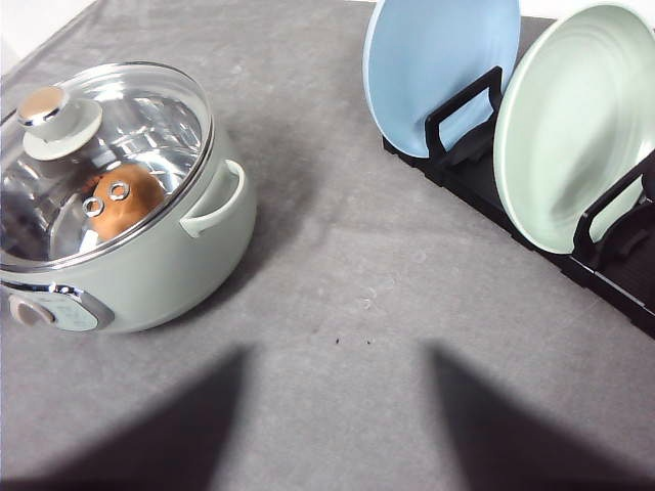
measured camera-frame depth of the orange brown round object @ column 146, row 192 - 45.4 centimeters
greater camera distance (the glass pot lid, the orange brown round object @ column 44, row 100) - The glass pot lid
